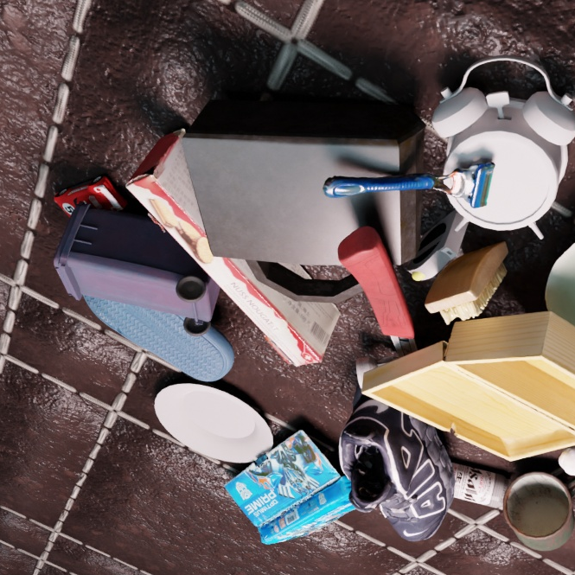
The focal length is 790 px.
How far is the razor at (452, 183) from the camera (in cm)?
64.6
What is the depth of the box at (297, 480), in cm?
113.7
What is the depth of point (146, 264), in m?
0.798
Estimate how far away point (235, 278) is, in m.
0.796
